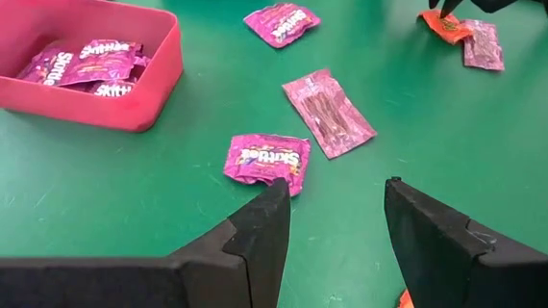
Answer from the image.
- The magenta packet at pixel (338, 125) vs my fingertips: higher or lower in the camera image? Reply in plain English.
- The magenta packet at pixel (338, 125) is higher in the camera image.
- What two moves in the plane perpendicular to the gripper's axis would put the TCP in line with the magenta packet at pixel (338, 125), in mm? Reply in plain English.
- It's 21 millimetres right and 51 millimetres down.
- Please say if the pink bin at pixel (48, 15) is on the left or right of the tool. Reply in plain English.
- The pink bin? left.
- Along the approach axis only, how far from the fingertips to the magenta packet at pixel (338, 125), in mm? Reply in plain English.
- Something like 237 millimetres.
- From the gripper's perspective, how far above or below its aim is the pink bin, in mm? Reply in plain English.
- Move 66 millimetres up.
